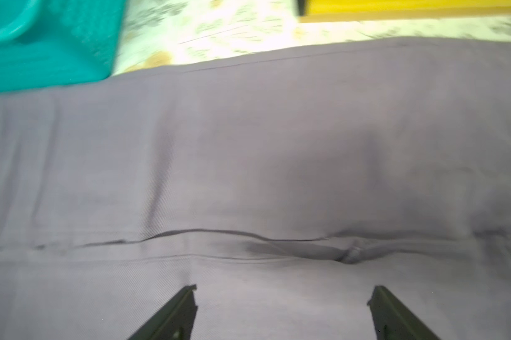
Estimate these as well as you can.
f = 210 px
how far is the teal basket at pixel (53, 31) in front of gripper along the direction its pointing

209 mm

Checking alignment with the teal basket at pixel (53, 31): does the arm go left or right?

Left

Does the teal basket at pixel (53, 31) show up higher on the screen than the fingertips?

Yes

